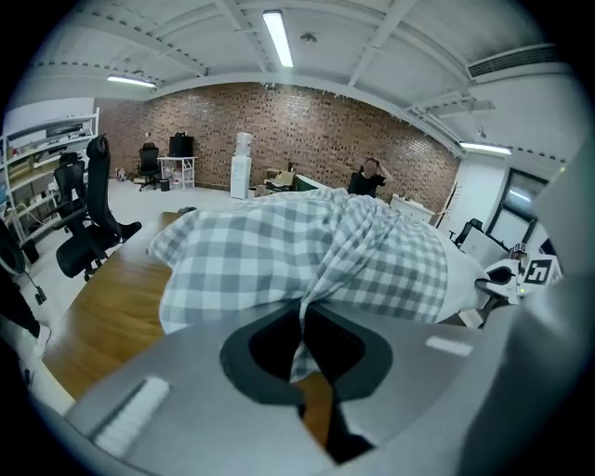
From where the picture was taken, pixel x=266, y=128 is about 2.67 metres away.
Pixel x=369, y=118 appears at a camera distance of 2.51 metres.
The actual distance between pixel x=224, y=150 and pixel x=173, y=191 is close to 1.65 metres.
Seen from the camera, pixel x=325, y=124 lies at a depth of 2.62 metres.
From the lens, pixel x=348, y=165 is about 3.02 metres away.
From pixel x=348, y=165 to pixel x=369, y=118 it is 1.26 metres.
